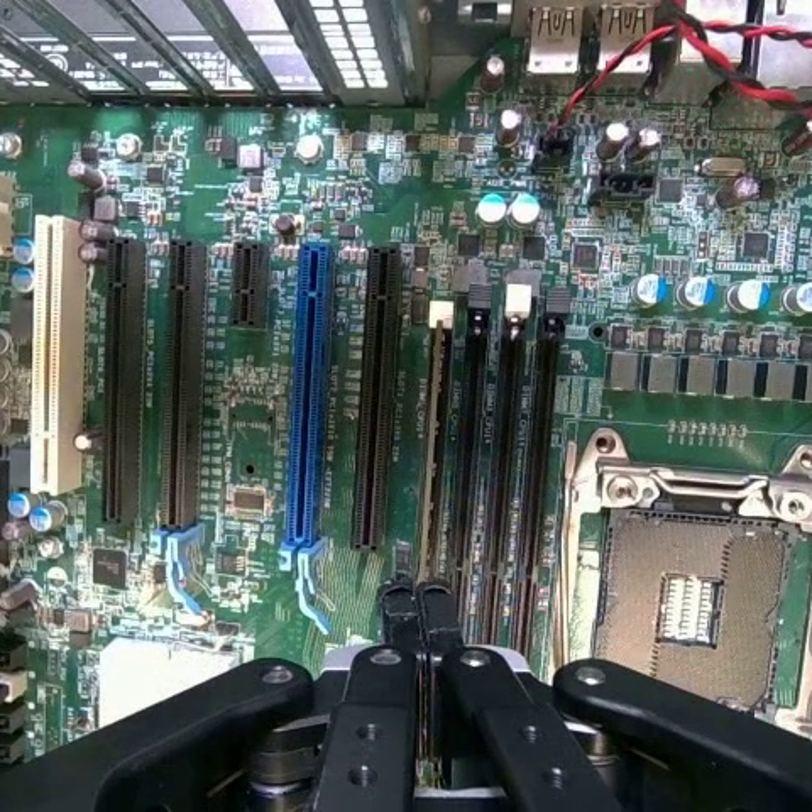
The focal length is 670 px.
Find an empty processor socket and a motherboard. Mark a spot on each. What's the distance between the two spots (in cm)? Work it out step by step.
Empty processor socket: at (691, 592), depth ≈ 19.5 cm
Motherboard: at (242, 440), depth ≈ 21.4 cm
Gap across the image ≈ 14.2 cm
Depth gap = 21.4 - 19.5 = 1.9 cm
Distance = √(gap across the image² + depth gap²) = √(14.2² + 1.9²) = 14.3 cm
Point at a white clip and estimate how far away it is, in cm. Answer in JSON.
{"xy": [440, 313], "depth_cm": 18.0}
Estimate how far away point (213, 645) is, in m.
0.22
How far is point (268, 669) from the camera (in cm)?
10.4
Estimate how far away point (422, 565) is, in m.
0.20
